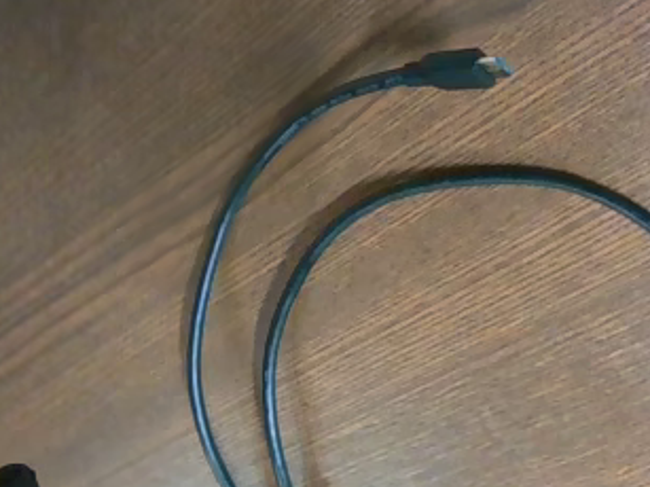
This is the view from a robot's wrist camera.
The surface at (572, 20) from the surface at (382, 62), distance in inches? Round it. I get 3 inches.
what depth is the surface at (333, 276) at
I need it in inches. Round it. Maybe 11 inches.
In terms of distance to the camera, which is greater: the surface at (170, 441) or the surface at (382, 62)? That would be the surface at (170, 441).
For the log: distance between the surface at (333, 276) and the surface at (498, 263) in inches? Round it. 3 inches or so.
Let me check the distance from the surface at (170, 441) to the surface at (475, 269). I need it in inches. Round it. I get 7 inches.
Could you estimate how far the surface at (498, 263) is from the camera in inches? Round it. The camera is 10 inches from the surface at (498, 263).
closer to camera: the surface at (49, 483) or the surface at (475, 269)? The surface at (475, 269), it seems.
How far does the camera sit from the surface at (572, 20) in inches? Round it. Maybe 9 inches.
